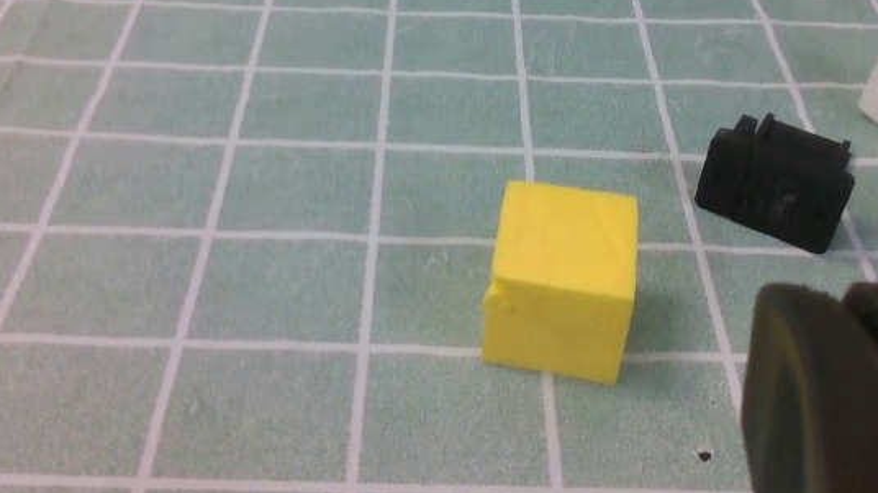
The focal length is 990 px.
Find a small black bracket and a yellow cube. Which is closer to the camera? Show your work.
Small black bracket: at (777, 179), depth ≈ 28.9 cm
Yellow cube: at (559, 302), depth ≈ 24.0 cm
Depths: 24.0 < 28.9
Answer: yellow cube
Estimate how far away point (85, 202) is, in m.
0.30
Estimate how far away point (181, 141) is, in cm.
32.4
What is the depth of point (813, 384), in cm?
8.8
